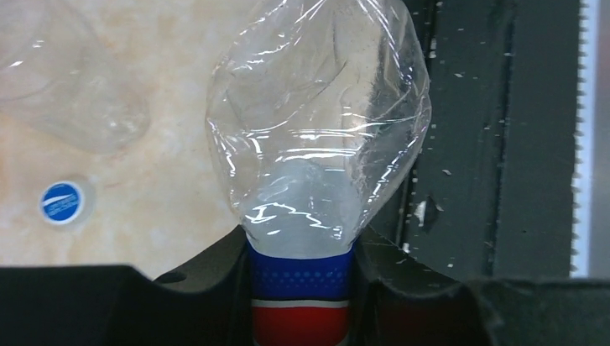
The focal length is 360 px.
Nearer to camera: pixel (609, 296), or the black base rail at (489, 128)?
pixel (609, 296)
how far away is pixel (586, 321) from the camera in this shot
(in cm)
3.2 centimeters
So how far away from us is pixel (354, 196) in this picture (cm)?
9.1 centimeters
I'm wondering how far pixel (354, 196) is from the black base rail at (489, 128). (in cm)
22.0 centimeters
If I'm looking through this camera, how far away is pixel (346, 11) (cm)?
9.1 centimeters
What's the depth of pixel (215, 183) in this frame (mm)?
257 millimeters
